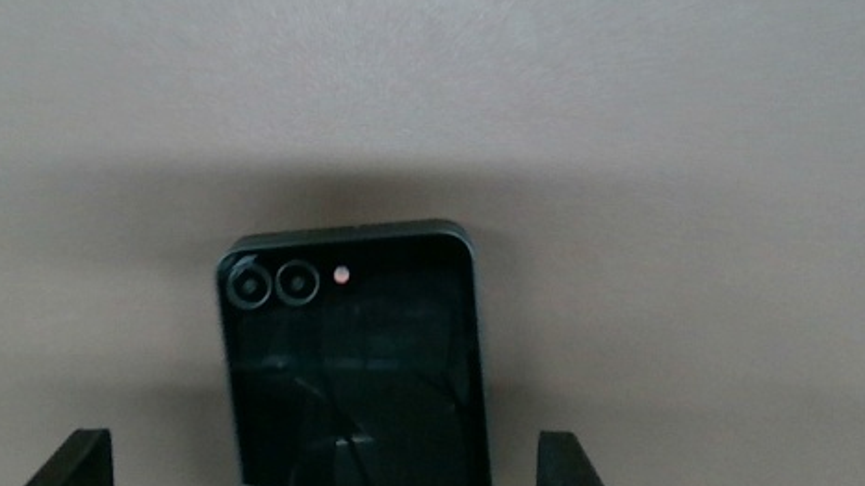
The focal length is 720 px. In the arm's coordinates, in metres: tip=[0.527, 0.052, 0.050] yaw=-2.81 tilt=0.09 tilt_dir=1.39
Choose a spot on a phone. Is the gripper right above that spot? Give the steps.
Phone: pixel (351, 334)
Where the gripper would land: (337, 394)
Error right in the image: about 0.005 m
Error up in the image: about 0.016 m
Image right, in the arm's axes = (cos(yaw), sin(yaw)) = (cos(-2.81), sin(-2.81)) = (-0.946, -0.326)
Image up, in the arm's axes = (-sin(yaw), cos(yaw)) = (0.326, -0.946)
Move = error right * image right + error up * image up = 0.005 * (-0.946, -0.326) + 0.016 * (0.326, -0.946) = (0.000, -0.017) m
Goal = tip + move = (0.527, 0.052) + (0.000, -0.017) = (0.527, 0.035) m
Distance to move = sqrt(0.000^2 + (-0.017)^2) = 0.017 m
Lined up (within 0.02 m)? 0.017 < 0.02, so yes
